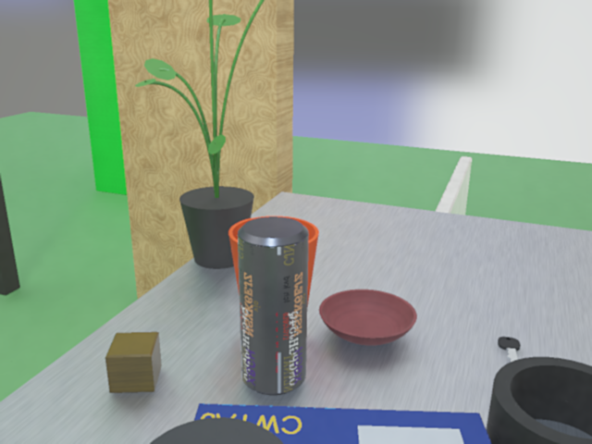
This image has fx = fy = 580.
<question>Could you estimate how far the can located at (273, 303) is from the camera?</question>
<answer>Approx. 42.6 centimeters.</answer>
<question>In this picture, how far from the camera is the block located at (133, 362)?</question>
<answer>Approx. 44.9 centimeters.</answer>
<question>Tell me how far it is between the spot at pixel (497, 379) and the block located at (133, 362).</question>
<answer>Approx. 26.9 centimeters.</answer>
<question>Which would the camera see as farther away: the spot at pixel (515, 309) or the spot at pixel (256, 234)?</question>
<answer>The spot at pixel (515, 309).</answer>
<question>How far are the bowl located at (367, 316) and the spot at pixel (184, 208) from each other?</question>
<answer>Approx. 23.9 centimeters.</answer>
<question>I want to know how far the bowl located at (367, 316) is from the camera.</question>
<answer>Approx. 56.7 centimeters.</answer>
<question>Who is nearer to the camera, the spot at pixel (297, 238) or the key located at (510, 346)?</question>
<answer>The spot at pixel (297, 238).</answer>
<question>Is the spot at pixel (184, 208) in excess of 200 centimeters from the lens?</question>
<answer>No.</answer>
